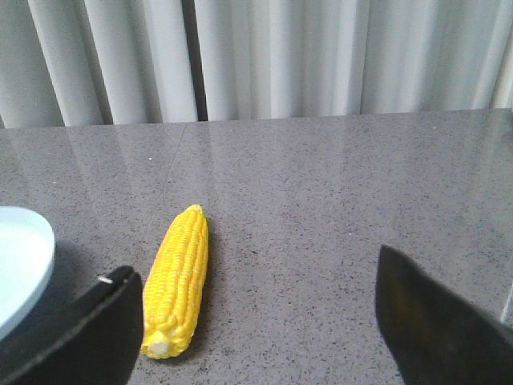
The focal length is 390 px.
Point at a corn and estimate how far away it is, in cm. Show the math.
Pixel: (173, 288)
Opposite edges: (149, 276), (202, 286)
Span in the image = sqrt((202 - 149)^2 + (286 - 276)^2) = 54 px
Real span ≈ 4.3 cm
Depth = focal length * real span / span in the image = 390 * 4.3 / 54 = 31.1 cm
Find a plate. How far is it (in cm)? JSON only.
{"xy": [27, 240], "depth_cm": 41.1}
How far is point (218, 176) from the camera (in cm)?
54.0
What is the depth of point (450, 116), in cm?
67.9
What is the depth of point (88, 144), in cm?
64.5
